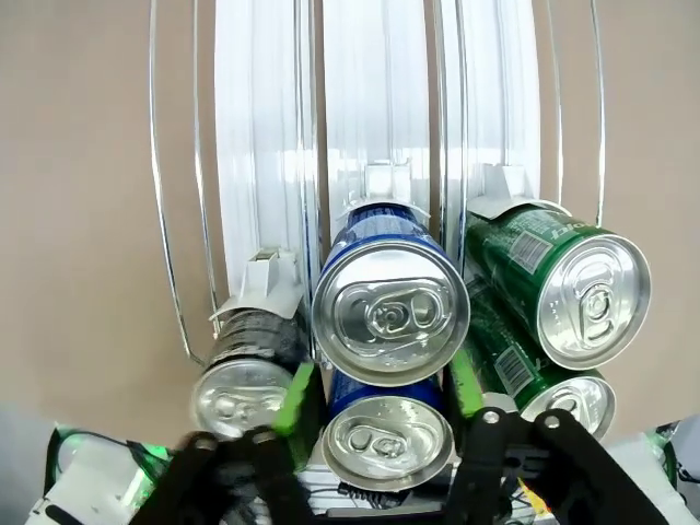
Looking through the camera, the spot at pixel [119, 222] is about twenty-seven centimetres away.
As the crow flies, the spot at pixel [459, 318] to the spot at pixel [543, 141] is eighteen centimetres.
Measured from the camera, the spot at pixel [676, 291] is twenty-six centimetres away.
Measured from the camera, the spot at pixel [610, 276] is twelve centimetres away.
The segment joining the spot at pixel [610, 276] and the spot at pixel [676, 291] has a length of twenty-four centimetres.
